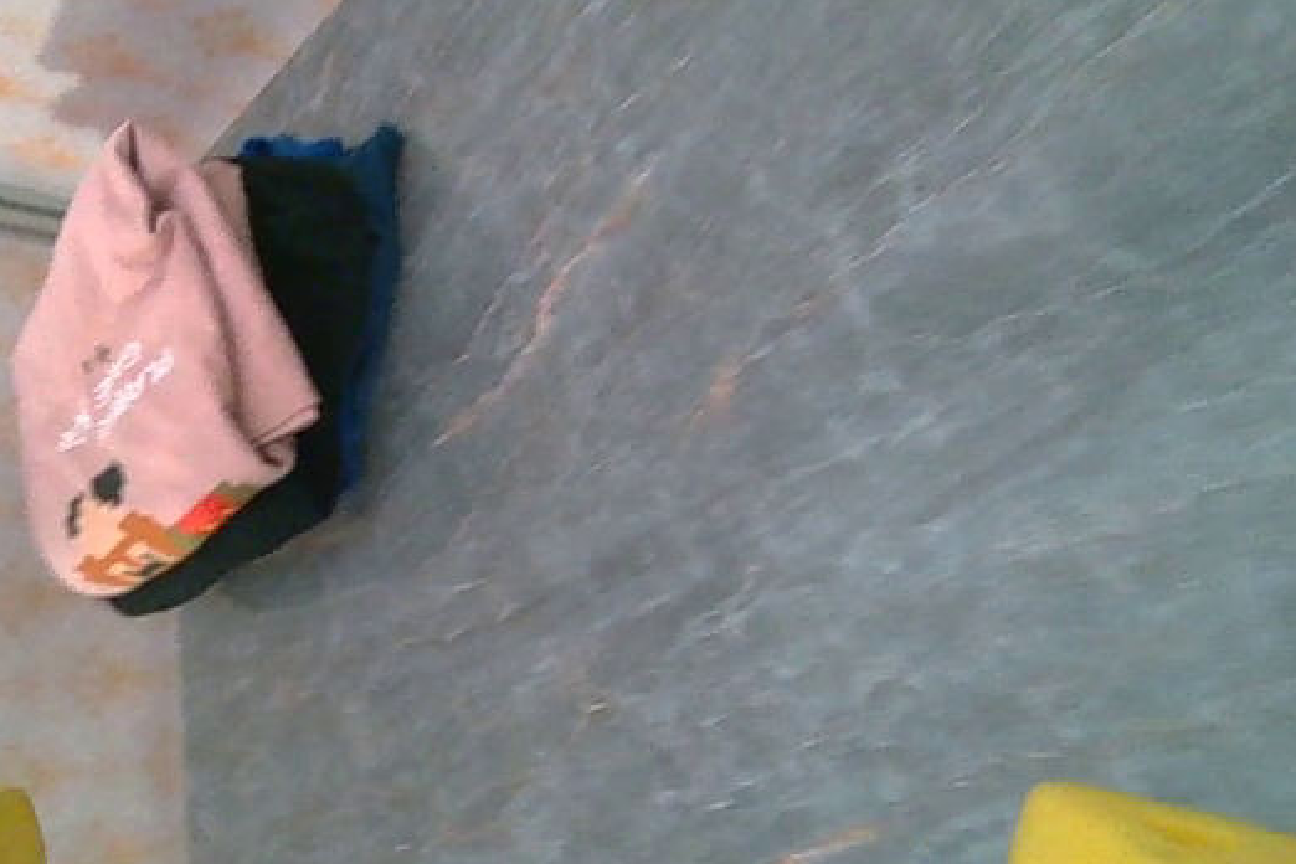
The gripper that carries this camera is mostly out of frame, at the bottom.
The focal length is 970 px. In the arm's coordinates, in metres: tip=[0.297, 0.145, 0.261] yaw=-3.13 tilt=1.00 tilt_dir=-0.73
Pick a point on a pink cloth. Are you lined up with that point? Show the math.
Pink cloth: pixel (167, 398)
Spot straight below the gripper: (1230, 690)
Offset right in the image ≈ -0.413 m
Offset up in the image ≈ 0.131 m
Image right, in the arm's axes = (cos(yaw), sin(yaw)) = (cos(-3.13), sin(-3.13)) = (-1.000, -0.012)
Image up, in the arm's axes = (-sin(yaw), cos(yaw)) = (0.012, -1.000)
Move = offset right * image right + offset up * image up = -0.413 * (-1.000, -0.012) + 0.131 * (0.012, -1.000) = (0.415, -0.126) m
Target = tip + move = (0.297, 0.145) + (0.415, -0.126) = (0.712, 0.019) m
Distance to move = sqrt(0.415^2 + (-0.126)^2) = 0.434 m
Lined up (within 0.02 m)? 0.434 >= 0.02, so no
